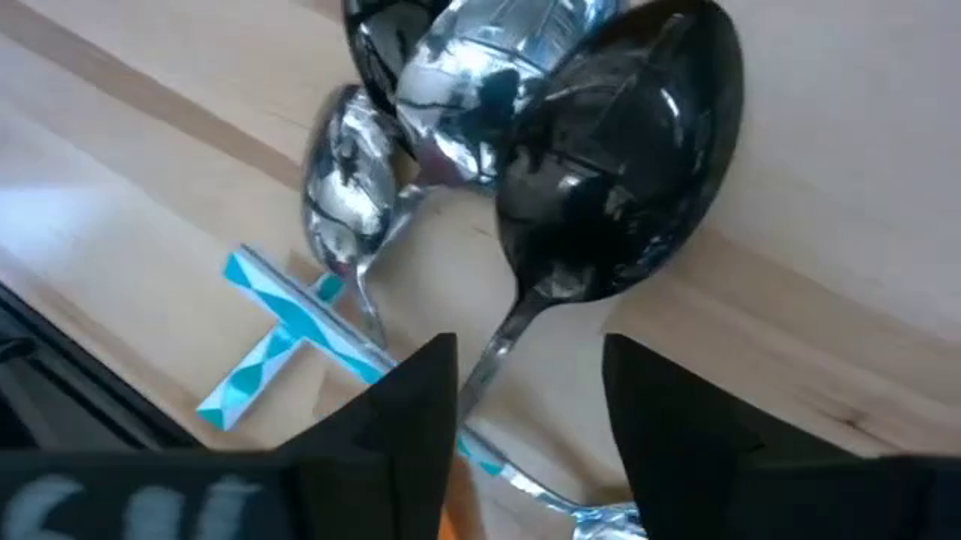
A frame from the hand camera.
- sideways move needed to align with the metal spoon near (x=625, y=135), in cm? Use a full sentence.
- The lateral offset of the metal spoon near (x=625, y=135) from the gripper fingertips is 1.5 centimeters right.
- vertical distance from gripper axis to the metal spoon near (x=625, y=135) (tool frame), in cm? Use a full sentence.
- In the tool frame, the up-or-down offset from the tool line to the metal spoon near (x=625, y=135) is 4.8 centimeters up.
